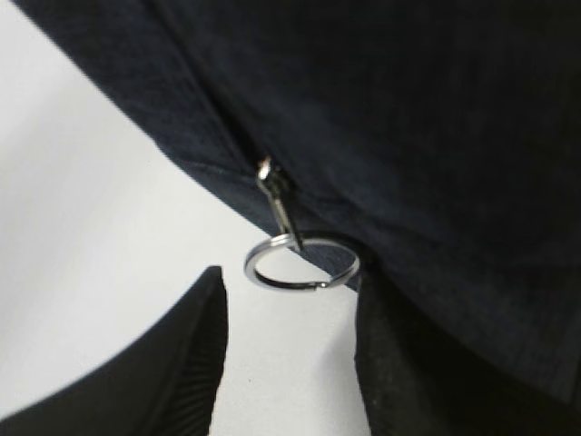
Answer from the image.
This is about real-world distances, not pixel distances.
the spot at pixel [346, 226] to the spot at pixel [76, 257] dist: 20.1 centimetres
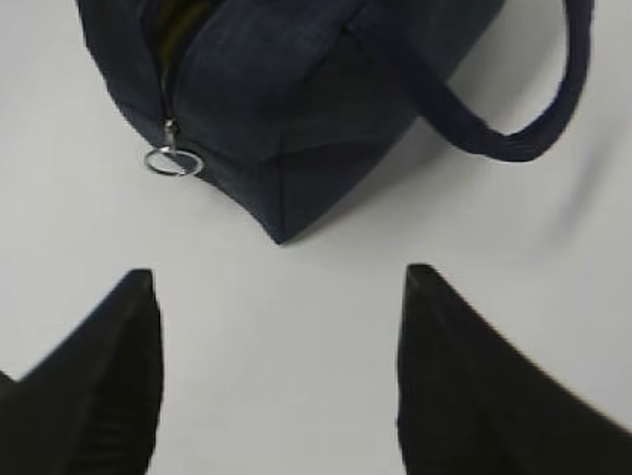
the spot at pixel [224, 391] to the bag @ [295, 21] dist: 21.3 centimetres
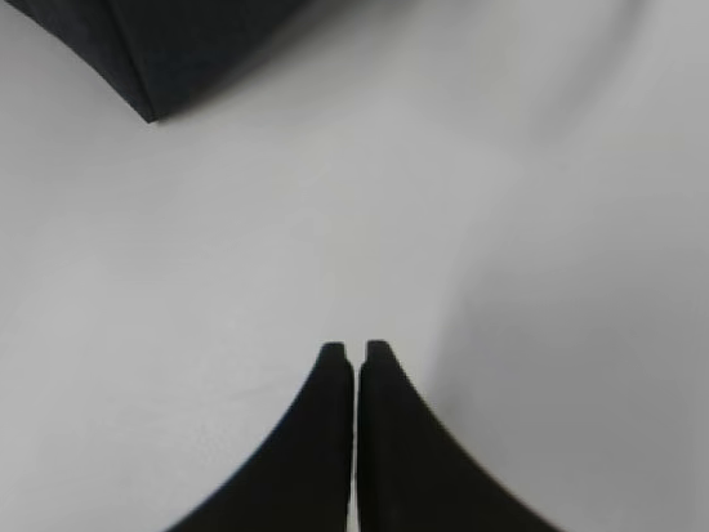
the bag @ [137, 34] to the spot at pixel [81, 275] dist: 8.7 centimetres
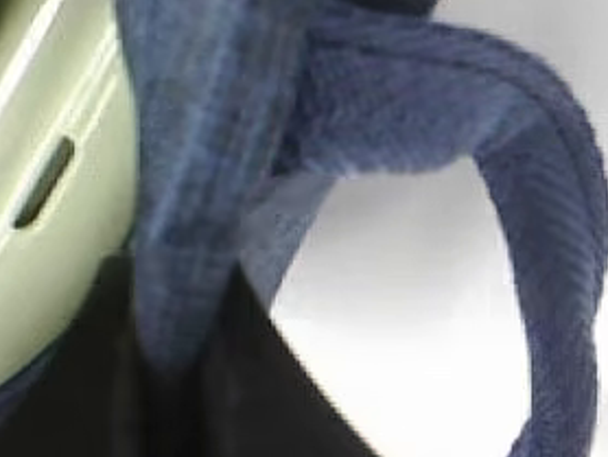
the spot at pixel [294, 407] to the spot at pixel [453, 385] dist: 17.4 centimetres
